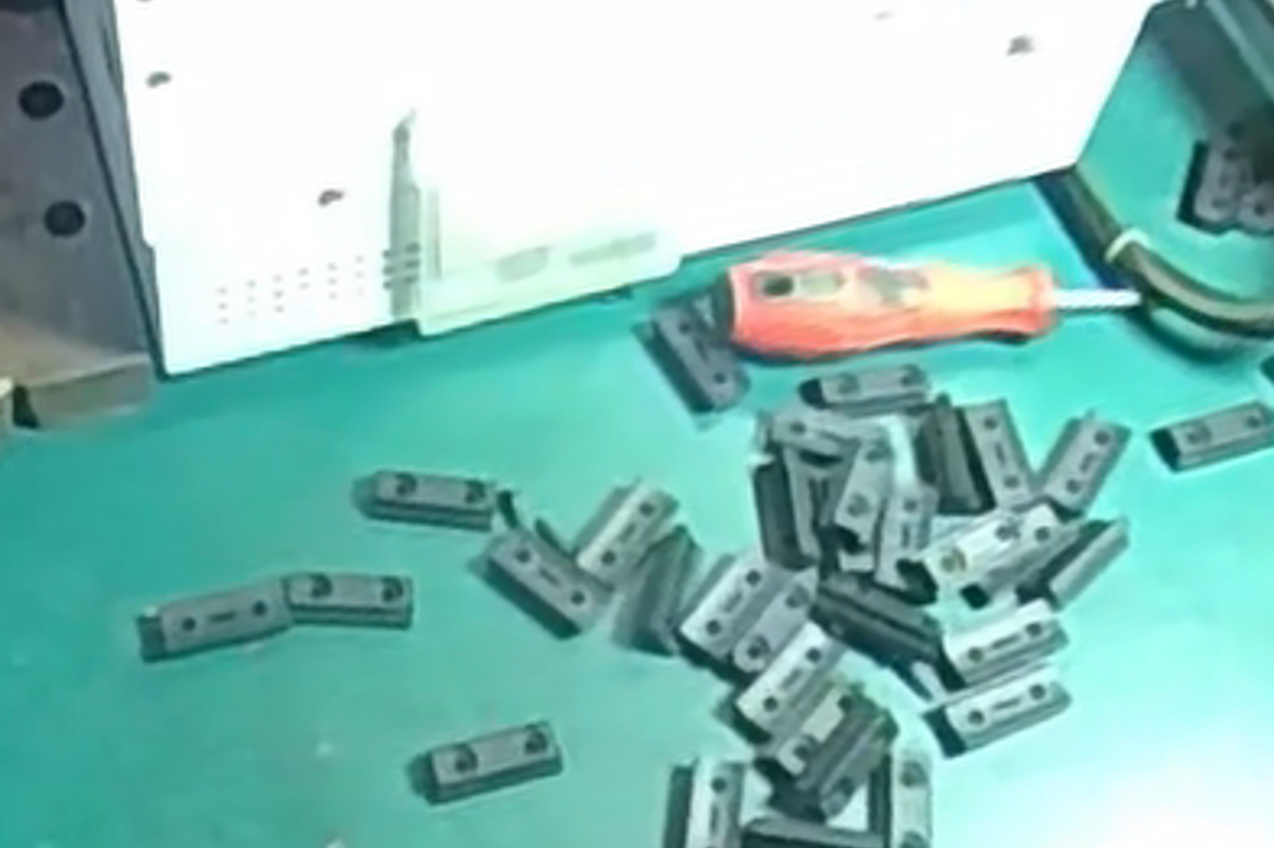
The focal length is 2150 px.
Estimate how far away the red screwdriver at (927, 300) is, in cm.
64.8
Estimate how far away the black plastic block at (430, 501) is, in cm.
62.6
